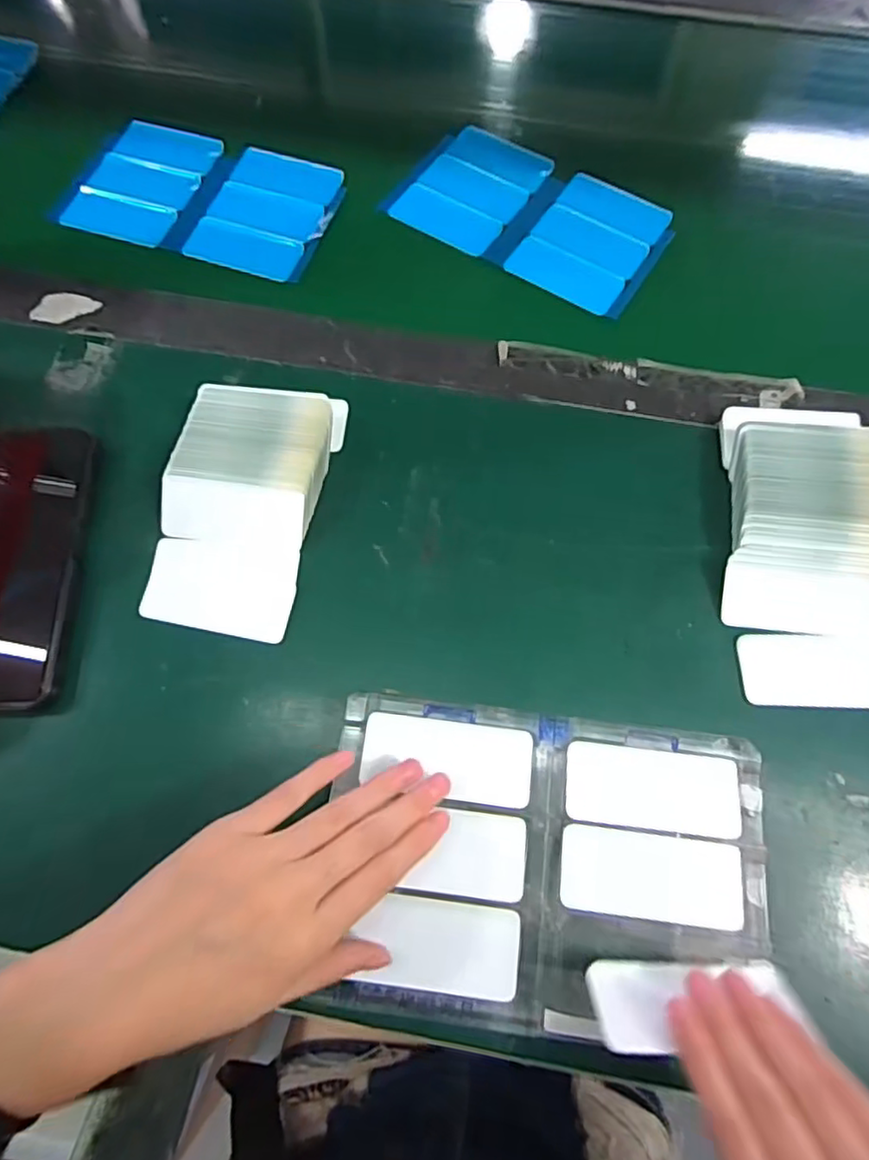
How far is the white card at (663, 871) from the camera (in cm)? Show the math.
Edges: (560, 865), (743, 891)
Actual size ≈ 8.8 cm
Size in pixels = √((743 - 560)² + (891 - 865)²) = 185 px
Focal length ≈ 610 px
Depth = focal length · actual size / size in pixels = 610 · 8.8 / 185 = 29.0 cm
